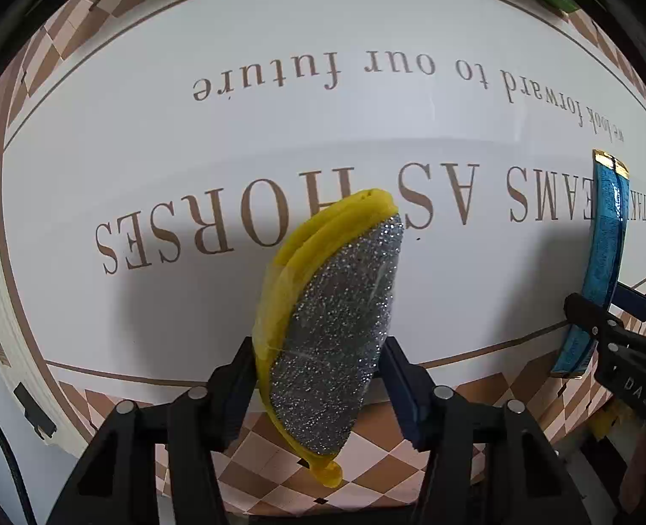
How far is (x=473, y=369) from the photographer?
11.5cm

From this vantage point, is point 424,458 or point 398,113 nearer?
point 398,113

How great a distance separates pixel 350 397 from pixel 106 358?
5.58 inches

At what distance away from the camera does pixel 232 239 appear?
96 mm

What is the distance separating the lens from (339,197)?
3.66 inches

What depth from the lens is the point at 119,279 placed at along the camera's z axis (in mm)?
98

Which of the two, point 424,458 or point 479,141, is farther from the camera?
point 424,458

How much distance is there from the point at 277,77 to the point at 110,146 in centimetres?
8.1

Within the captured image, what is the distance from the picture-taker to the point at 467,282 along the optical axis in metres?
0.103

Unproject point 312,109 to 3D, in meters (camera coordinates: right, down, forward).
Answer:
(-0.003, -0.056, 0.084)

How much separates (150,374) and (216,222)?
9.5cm

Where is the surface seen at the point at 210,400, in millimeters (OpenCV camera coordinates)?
(-37, 45, 71)

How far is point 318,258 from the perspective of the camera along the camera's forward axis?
0.264 feet

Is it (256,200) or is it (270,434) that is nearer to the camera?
(256,200)

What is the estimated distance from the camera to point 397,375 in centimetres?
8.8

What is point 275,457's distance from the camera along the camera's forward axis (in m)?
0.130

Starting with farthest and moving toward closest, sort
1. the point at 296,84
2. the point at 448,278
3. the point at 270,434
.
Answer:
the point at 270,434
the point at 448,278
the point at 296,84

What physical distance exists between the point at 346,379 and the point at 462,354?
65mm

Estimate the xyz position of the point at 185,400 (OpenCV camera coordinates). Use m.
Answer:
(-0.044, 0.044, 0.067)

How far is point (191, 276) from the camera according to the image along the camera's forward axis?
99 millimetres

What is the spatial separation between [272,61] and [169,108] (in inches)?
1.78

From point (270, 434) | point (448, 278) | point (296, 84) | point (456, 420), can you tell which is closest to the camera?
point (456, 420)

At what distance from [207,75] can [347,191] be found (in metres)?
0.075
